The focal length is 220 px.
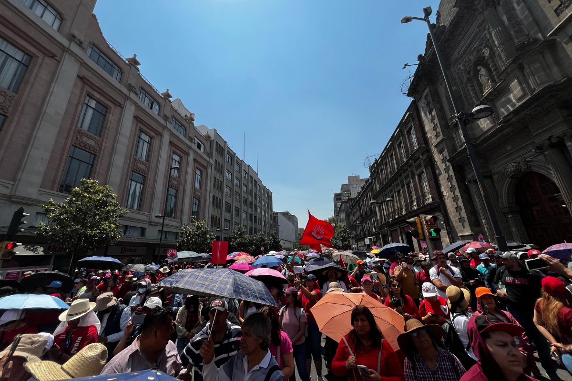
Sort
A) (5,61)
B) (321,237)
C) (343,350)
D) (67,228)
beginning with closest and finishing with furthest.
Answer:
(343,350) < (321,237) < (67,228) < (5,61)

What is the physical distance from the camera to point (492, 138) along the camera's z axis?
12.3 metres

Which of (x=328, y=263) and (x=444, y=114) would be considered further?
(x=444, y=114)

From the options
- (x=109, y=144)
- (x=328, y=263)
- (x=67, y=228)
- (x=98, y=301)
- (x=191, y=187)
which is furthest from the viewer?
(x=191, y=187)

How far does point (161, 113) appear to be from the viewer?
30766 millimetres

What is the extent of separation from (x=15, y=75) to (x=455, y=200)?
3237 cm

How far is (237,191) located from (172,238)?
22959 millimetres

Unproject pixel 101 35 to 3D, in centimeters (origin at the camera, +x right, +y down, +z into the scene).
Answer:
(-1888, -1595, 2289)

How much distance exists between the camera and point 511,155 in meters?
11.7

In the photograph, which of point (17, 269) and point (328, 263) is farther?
point (17, 269)

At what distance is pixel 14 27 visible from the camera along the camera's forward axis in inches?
624

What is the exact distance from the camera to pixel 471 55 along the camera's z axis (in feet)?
47.3

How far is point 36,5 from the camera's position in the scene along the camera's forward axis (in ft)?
57.6

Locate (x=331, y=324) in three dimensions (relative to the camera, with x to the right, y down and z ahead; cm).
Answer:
(69, 203, 338)

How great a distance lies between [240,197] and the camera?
172 feet

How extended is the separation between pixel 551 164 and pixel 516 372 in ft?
40.4

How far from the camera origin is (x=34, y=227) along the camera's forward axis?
1487cm

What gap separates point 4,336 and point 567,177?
659 inches

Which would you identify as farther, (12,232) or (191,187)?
(191,187)

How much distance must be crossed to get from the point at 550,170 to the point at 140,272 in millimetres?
20433

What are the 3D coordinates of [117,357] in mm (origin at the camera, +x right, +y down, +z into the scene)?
(-1882, 1876, 2502)

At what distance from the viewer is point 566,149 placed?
9133 millimetres

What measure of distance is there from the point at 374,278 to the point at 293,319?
315 centimetres
